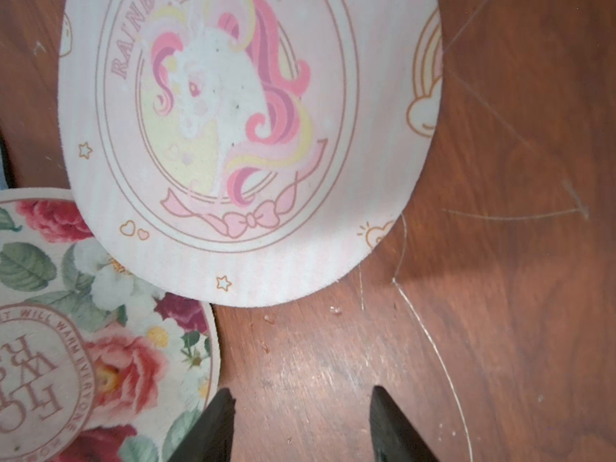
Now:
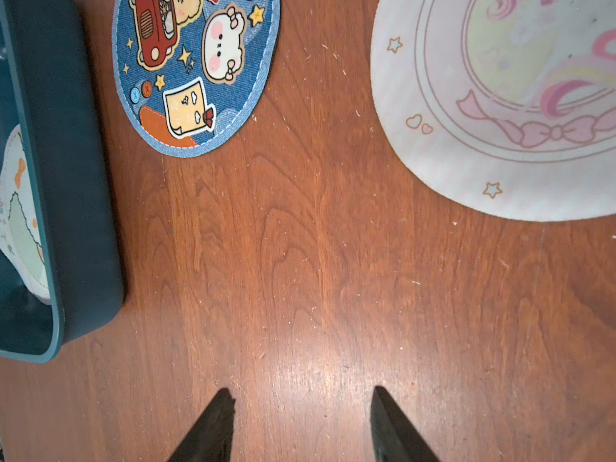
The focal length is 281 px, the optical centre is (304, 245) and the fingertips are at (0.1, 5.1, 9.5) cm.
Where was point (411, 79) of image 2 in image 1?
[111, 184]
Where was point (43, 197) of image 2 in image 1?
out of view
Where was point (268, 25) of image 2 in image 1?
out of view
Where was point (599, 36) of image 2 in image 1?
[247, 122]
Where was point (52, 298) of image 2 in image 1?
out of view
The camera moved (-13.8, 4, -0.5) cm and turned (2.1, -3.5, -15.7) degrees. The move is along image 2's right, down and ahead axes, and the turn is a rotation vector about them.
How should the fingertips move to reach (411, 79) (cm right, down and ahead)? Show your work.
In image 1: (111, 184)
Lens distortion: small
Without the rotation = (111, 184) rotated by (-2.1, 3.5, 15.7) degrees = (158, 151)
Disparity in x = 158 - 411 = -253 px
Pixels from centre = 158 - 304 = -146 px
Depth = (focal length * move right - pixels from centre * move ahead) / disparity = (281 * (-13.8) - (-146) * (-0.5)) / (-253) = (-3877.8 - 73) / (-253) = -3950.8 / (-253) = 15.6 cm
Right of the camera ≈ 6.0 cm
Down from the camera ≈ -8.6 cm
From the fingertips = (right, down, depth) - fingertips = (6.0, -8.6, 15.6) - (0.1, 5.1, 9.5) = (5.9, -13.7, 6.1) cm
If I closed now, would that point be between the fingertips? no
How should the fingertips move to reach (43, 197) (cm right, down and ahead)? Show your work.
In image 1: out of view, so can't triangulate
Estimated depth ≈ 22.5 cm
Right of the camera ≈ -21.0 cm
Down from the camera ≈ -3.6 cm
From the fingertips = (right, down, depth) - fingertips = (-21.0, -3.6, 22.5) - (0.1, 5.1, 9.5) = (-21.1, -8.7, 13.0) cm
If I closed now, would that point be between the fingertips? no
